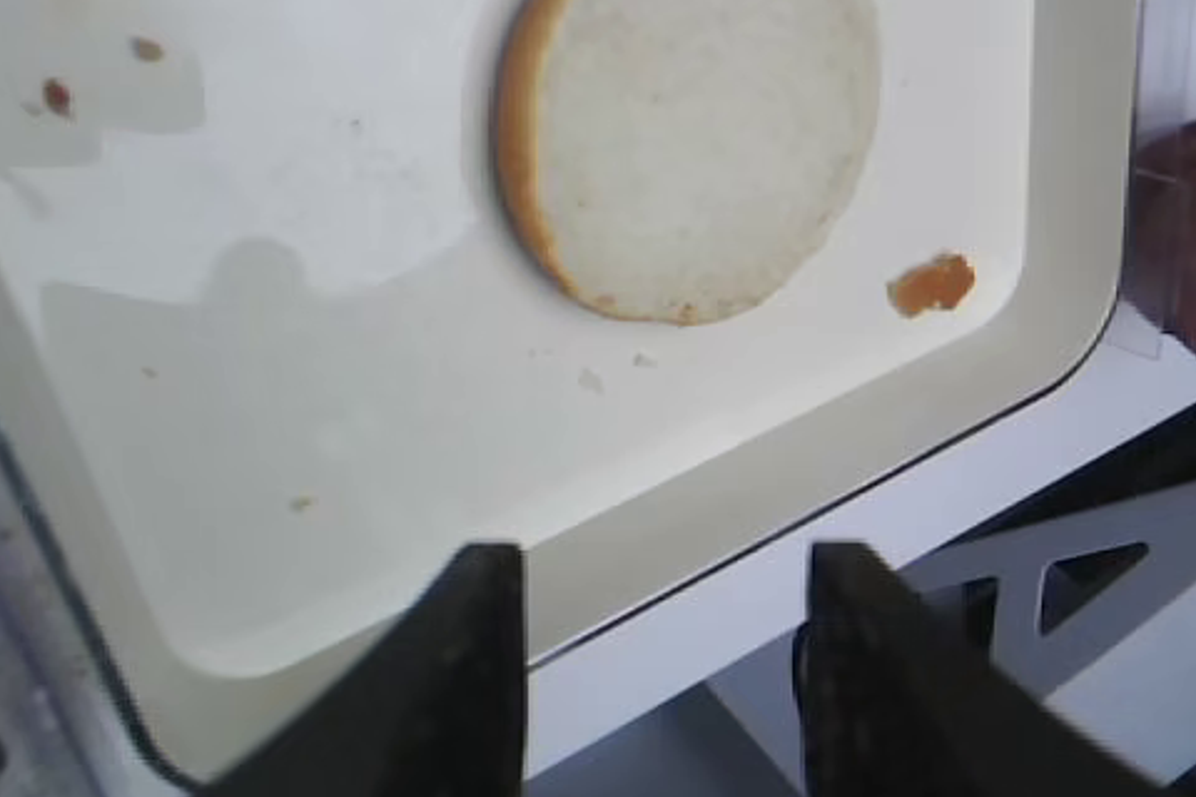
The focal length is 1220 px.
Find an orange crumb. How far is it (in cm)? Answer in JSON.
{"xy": [933, 285], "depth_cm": 31.1}
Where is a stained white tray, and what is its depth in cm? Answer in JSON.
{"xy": [312, 307], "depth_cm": 22.3}
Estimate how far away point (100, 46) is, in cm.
18.8
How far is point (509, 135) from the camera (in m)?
0.223
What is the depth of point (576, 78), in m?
0.223
